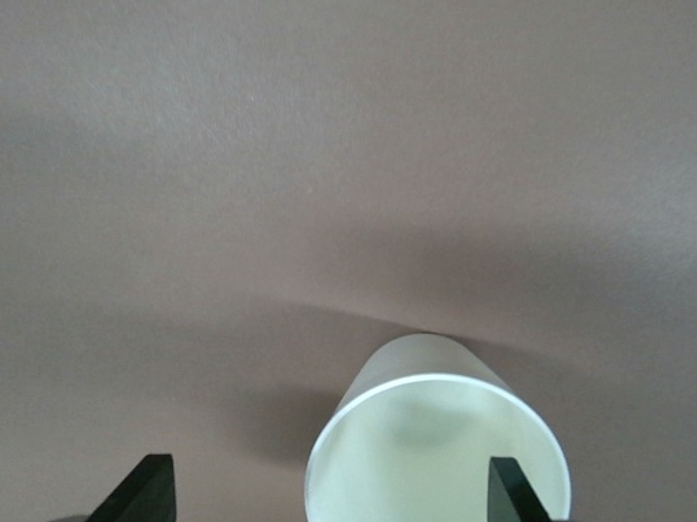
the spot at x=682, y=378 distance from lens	225 millimeters
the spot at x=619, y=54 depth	209 millimeters
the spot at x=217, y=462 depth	244 millimeters
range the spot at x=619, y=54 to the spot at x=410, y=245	111 millimeters
